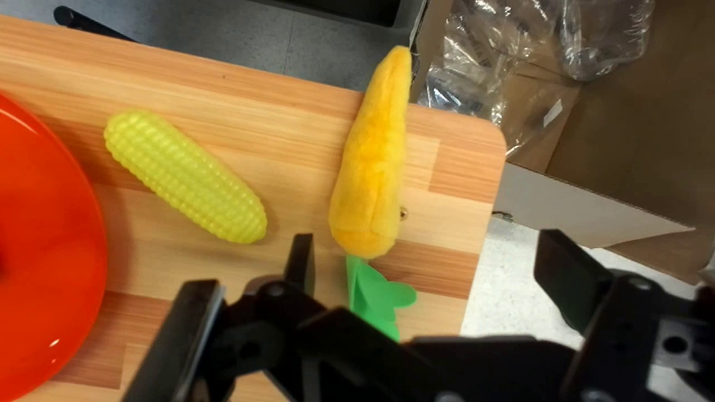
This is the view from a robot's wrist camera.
(1) If the image is turned a quarter turn clockwise, does the corn at (x=180, y=171) end up higher or lower than the long yellow toy at (x=363, y=216)?
A. higher B. lower
Solution: A
(2) Would swinging the camera left bring the corn at (x=180, y=171) closer to the middle of the image?
A. yes B. no
Solution: A
(3) Where should a robot be, right or left of the red plate at (x=53, y=239), to push it away from the side edge of the picture it's nearest?
A. left B. right
Solution: A
